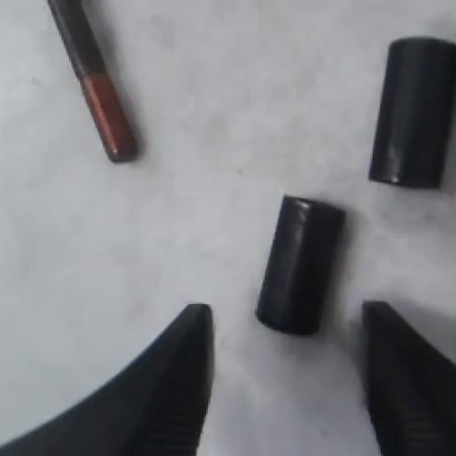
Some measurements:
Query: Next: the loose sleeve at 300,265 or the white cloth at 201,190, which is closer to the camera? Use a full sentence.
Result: Comparing the loose sleeve at 300,265 with the white cloth at 201,190, the nearer to the camera is the loose sleeve.
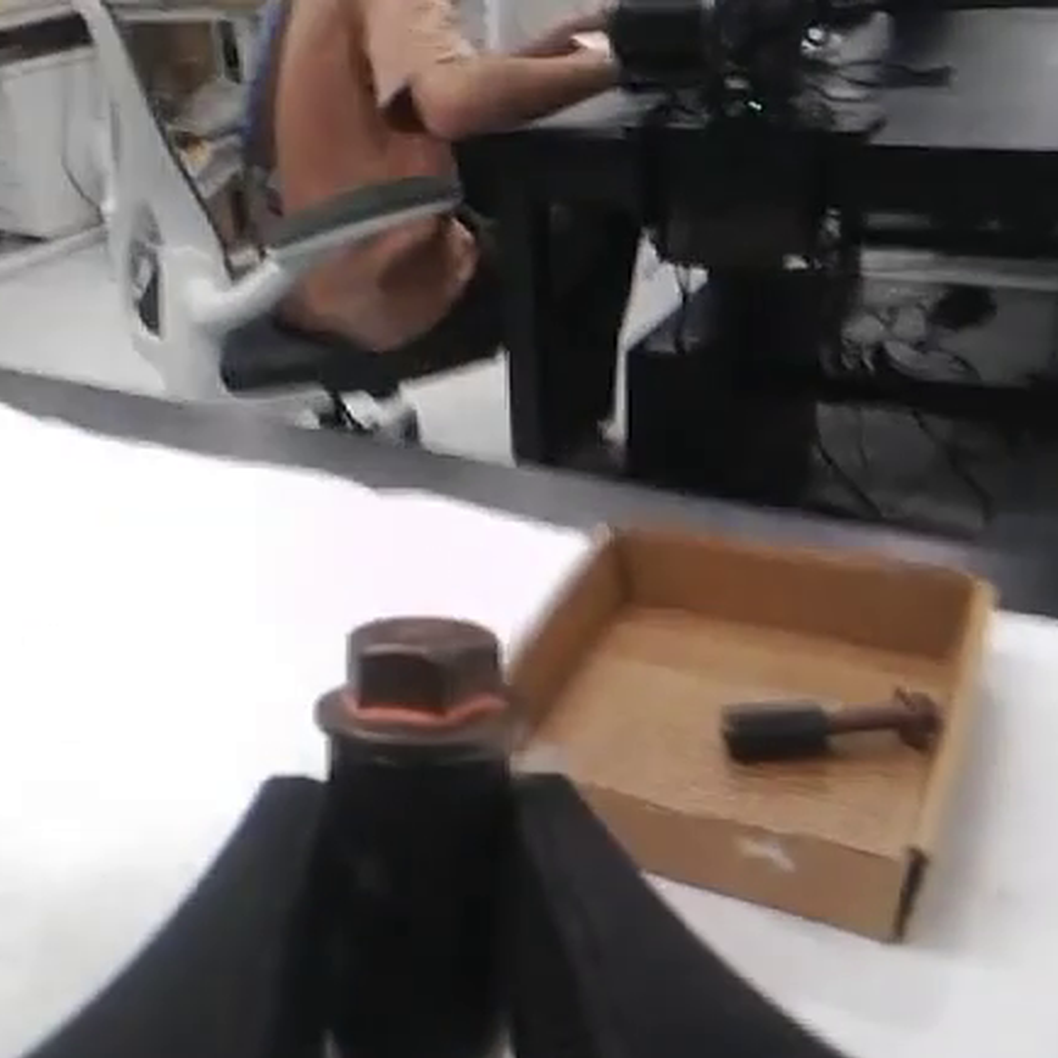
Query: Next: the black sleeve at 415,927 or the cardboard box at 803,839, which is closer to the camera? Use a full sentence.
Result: Comparing the black sleeve at 415,927 with the cardboard box at 803,839, the nearer to the camera is the black sleeve.
